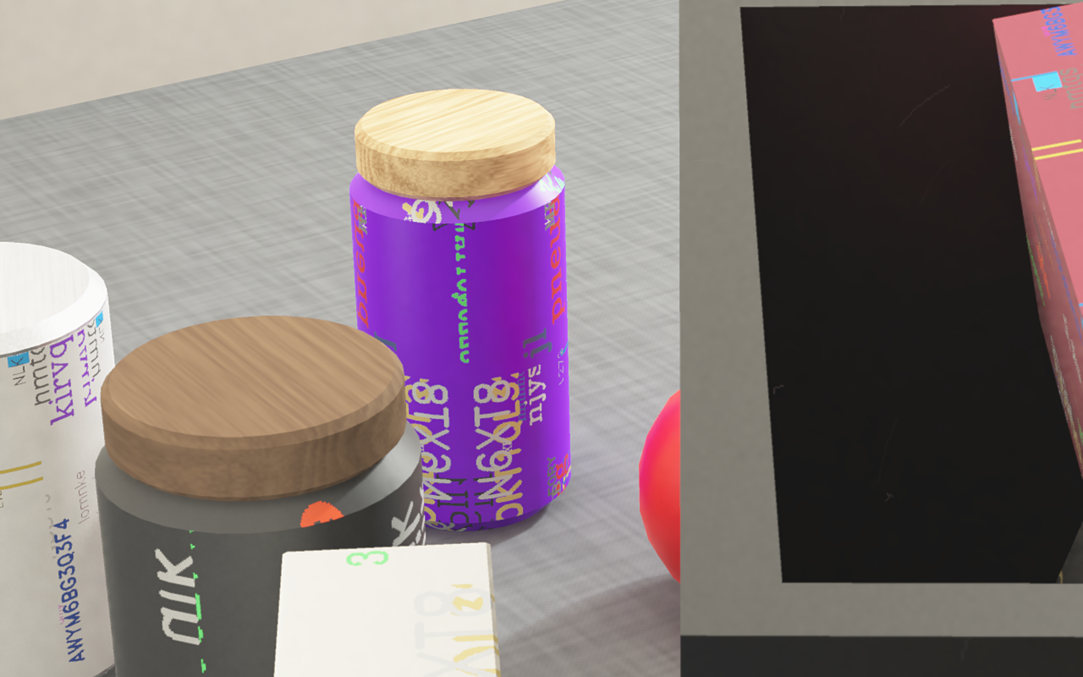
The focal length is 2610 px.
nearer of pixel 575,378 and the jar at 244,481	jar at 244,481
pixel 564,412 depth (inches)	31.2
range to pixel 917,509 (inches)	22.7
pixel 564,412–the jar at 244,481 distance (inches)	10.3
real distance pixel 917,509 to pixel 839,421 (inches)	1.1
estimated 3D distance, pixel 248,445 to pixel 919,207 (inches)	5.8
